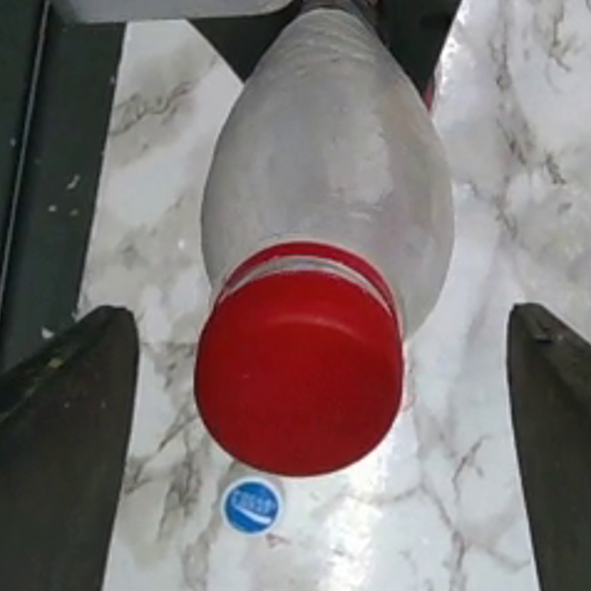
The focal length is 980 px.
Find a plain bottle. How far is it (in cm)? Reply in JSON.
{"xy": [329, 194], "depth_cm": 18.2}
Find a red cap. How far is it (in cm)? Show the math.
Position in the image: (299, 343)
Endpoints: (297, 244), (297, 475)
Span in the image = 475 - 244 = 231 px
Real span ~ 3.6 cm
Distance = focal length * real span / span in the image = 980 * 3.6 / 231 = 15.3 cm
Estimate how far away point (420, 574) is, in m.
0.471
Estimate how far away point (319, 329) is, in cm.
14.2
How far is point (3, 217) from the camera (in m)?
0.442
